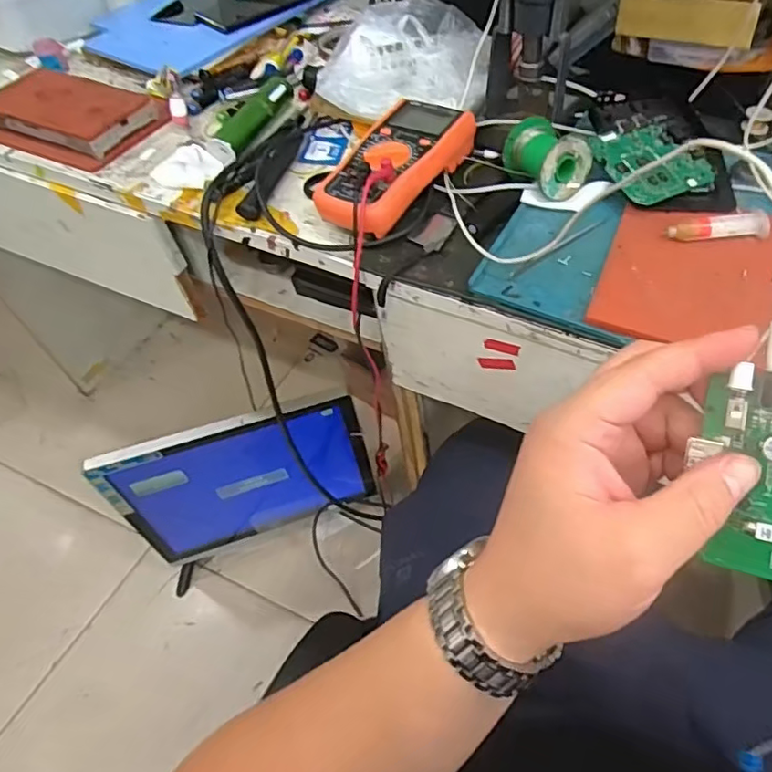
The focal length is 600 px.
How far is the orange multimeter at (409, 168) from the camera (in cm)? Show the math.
Opposite edges: (333, 225), (455, 109)
Real size: about 16.8 cm
Size in the image = sqrt((455 - 333)^2 + (225 - 109)^2) = 168 px
Distance = focal length * real size / size in the image = 600 * 16.8 / 168 = 60.0 cm
